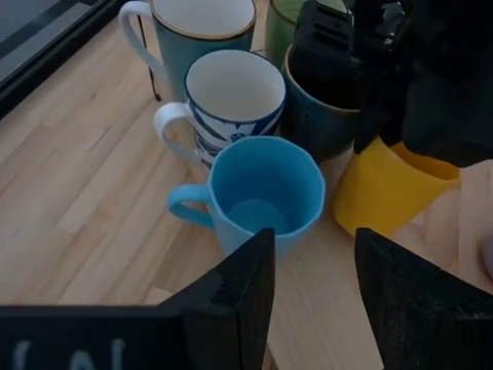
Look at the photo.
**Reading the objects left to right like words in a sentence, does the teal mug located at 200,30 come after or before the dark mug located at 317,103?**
before

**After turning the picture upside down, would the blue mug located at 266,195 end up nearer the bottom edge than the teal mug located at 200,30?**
no

